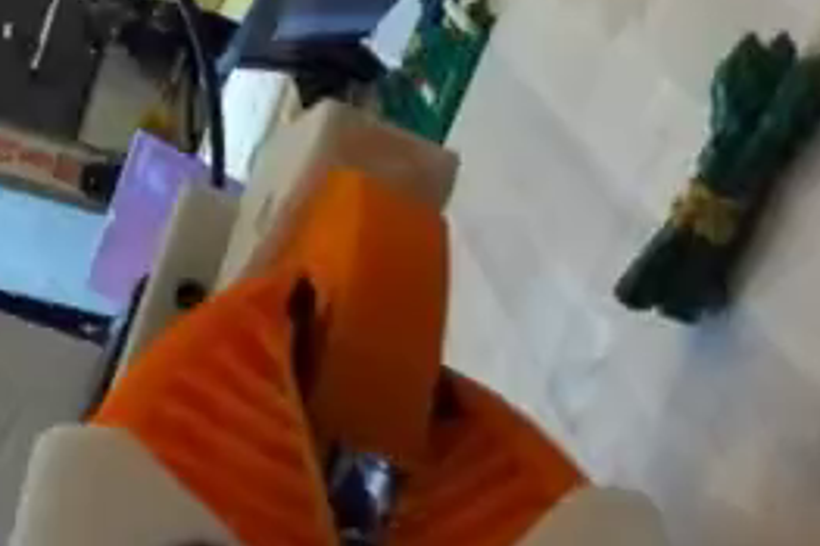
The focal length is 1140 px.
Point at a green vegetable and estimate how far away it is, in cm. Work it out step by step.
Pixel: (734, 182)
Edge pixels: (670, 317), (797, 45)
Apparent size = sqrt((797 - 670)**2 + (317 - 45)**2) = 300 px
Physical size ~ 9.6 cm
Distance = focal length * physical size / apparent size = 1140 * 9.6 / 300 = 36.5 cm
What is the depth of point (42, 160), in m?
3.59
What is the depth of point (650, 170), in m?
0.46
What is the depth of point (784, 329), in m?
0.35
